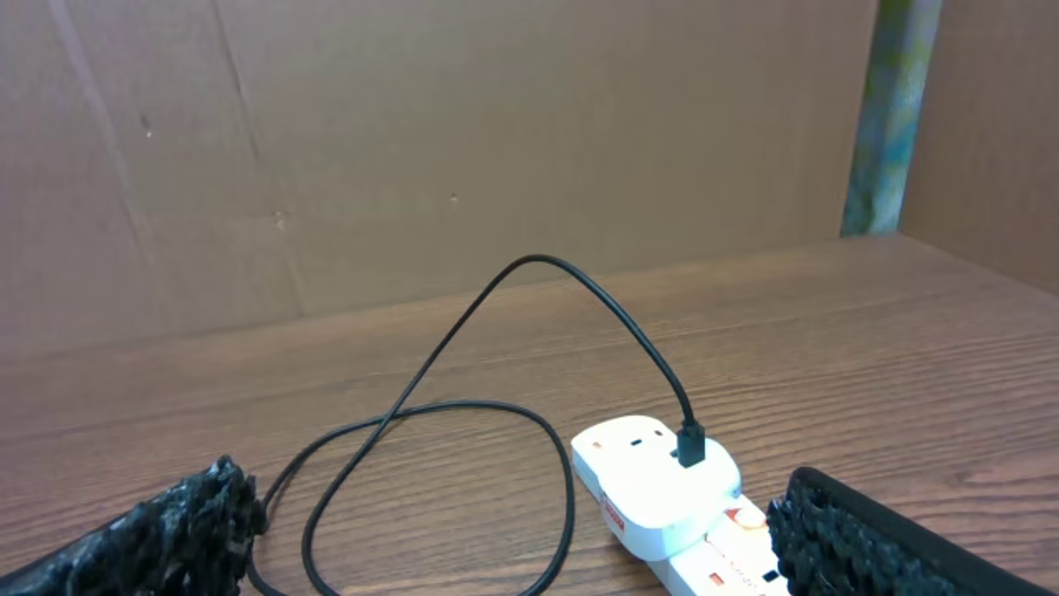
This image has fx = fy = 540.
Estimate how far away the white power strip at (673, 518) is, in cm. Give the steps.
Real size ≈ 6.6 cm
Opposite edges: (626, 547), (740, 480)
Apparent size = √((740 − 626)² + (547 − 480)²) = 132 px
Depth = focal length × real size / apparent size = 540 × 6.6 / 132 = 27.0 cm
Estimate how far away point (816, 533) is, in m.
0.084
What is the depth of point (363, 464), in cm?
38.2
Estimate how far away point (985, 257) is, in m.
0.553
